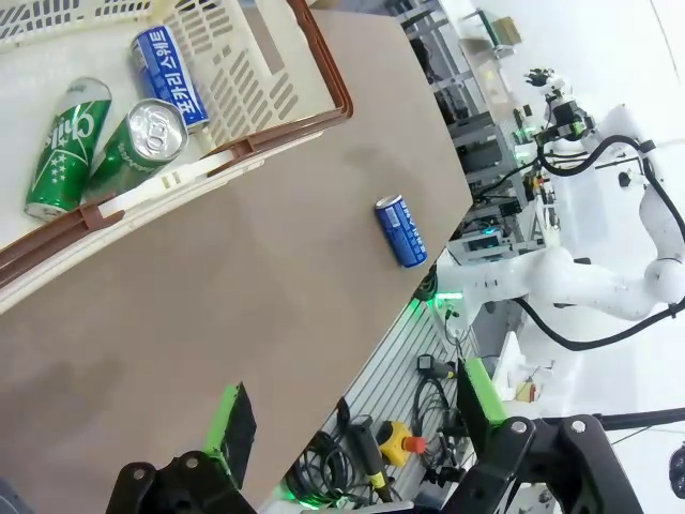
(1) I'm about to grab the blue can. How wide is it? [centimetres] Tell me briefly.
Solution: 5.7 cm
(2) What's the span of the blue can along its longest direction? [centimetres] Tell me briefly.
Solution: Best guess, 13.6 cm.
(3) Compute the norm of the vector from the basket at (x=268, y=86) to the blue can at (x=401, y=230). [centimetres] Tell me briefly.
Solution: That's roughly 40.9 cm.
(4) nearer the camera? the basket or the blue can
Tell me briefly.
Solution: The basket is closest.
